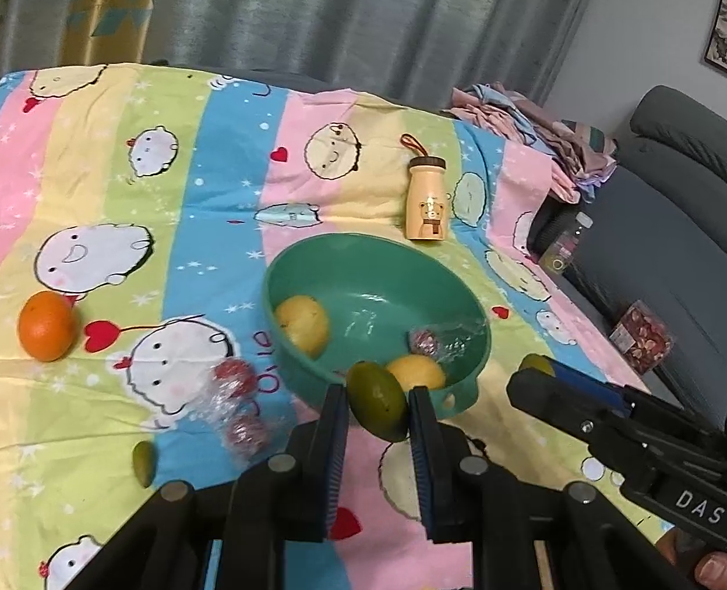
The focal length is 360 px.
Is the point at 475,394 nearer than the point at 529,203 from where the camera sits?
Yes

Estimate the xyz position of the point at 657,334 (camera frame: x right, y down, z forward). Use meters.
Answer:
(0.561, 0.071, 0.508)

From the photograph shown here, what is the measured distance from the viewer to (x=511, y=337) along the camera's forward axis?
454 mm

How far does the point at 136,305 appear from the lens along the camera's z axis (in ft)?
1.028

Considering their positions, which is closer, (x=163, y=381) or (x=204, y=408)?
(x=204, y=408)

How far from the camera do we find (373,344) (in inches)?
14.70

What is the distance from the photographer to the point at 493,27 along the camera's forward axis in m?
0.939

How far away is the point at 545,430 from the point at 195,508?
37.1 centimetres

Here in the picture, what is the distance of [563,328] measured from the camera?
0.544 meters

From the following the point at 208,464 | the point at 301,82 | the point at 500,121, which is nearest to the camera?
the point at 208,464

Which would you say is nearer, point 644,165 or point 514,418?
point 514,418

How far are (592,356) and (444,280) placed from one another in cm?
34.2

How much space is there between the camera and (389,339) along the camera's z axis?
384mm

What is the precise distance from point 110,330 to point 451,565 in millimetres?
356

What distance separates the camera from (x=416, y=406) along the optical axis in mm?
107

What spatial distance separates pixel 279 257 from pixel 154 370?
0.500 feet

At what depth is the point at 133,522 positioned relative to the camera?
0.053m

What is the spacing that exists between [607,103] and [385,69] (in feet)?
2.797

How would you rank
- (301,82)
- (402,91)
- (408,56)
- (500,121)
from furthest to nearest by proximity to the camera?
(402,91)
(408,56)
(500,121)
(301,82)

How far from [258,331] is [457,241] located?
1.438 feet

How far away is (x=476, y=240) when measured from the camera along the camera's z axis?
2.318 ft

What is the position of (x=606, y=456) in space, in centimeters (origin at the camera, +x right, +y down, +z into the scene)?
(8.8, 5.9, 9.8)

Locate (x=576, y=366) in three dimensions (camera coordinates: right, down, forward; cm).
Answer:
(31.9, 10.6, 45.9)
